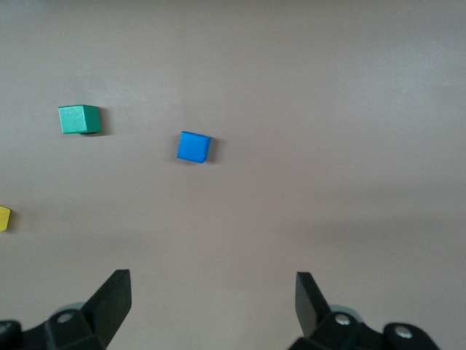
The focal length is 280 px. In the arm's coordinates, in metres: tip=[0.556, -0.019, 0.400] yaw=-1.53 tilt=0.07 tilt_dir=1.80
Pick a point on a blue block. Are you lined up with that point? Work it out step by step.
Blue block: at (193, 147)
Going straight down, the gripper lands at: (240, 180)
Gap right in the picture ≈ -0.083 m
Gap up in the picture ≈ 0.067 m
Picture right, in the arm's axes = (cos(yaw), sin(yaw)) = (cos(-1.53), sin(-1.53)) = (0.041, -0.999)
Picture up, in the arm's axes = (-sin(yaw), cos(yaw)) = (0.999, 0.041)
Move = gap right · picture right + gap up · picture up = -0.083 · (0.041, -0.999) + 0.067 · (0.999, 0.041) = (0.064, 0.086) m
New position = tip + move = (0.556, -0.019) + (0.064, 0.086) = (0.620, 0.067) m
Distance to move = √(0.064² + 0.086²) = 0.107 m
Lined up (within 0.02 m)? 0.107 ≥ 0.02, so no
